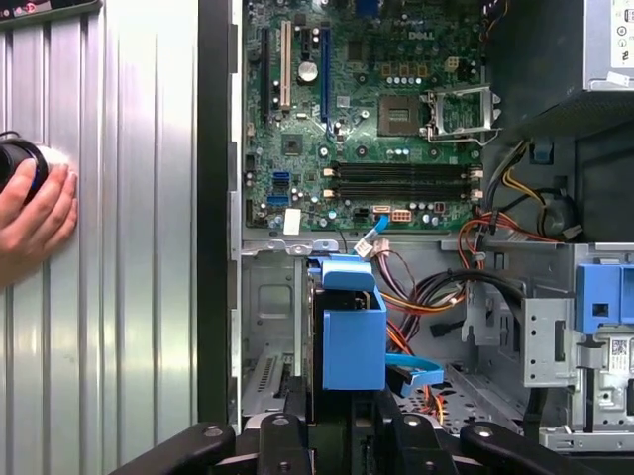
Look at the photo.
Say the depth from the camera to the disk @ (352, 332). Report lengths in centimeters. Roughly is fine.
Roughly 12 cm.
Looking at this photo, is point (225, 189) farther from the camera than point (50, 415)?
No.
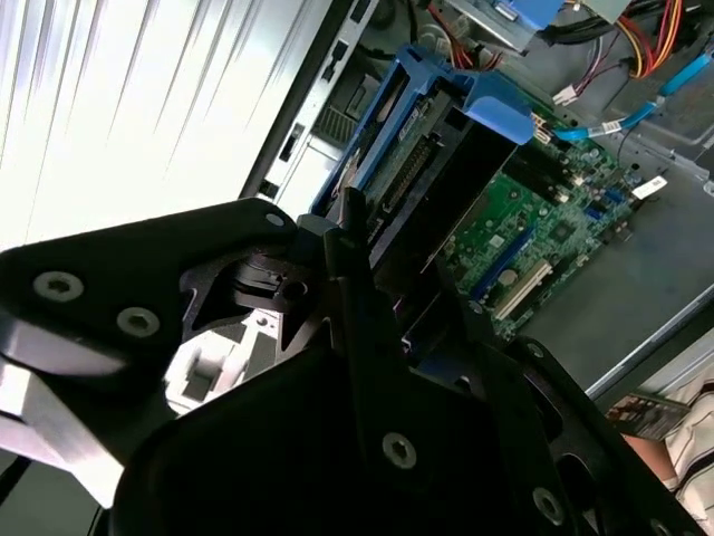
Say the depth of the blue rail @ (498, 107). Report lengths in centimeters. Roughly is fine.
Roughly 11 cm.
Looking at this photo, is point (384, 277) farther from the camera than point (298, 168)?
No.
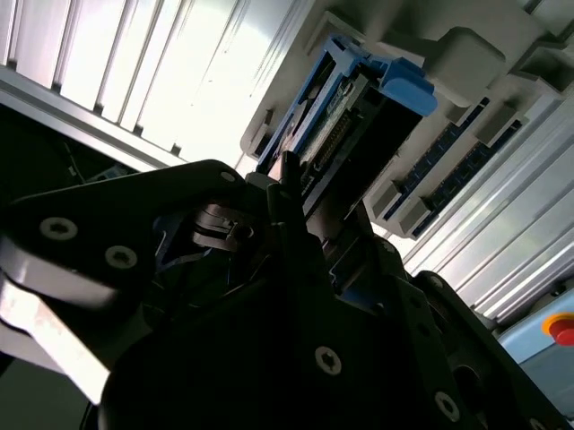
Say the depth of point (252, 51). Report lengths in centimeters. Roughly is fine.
Roughly 30 cm.
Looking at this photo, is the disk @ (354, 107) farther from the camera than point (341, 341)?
Yes.
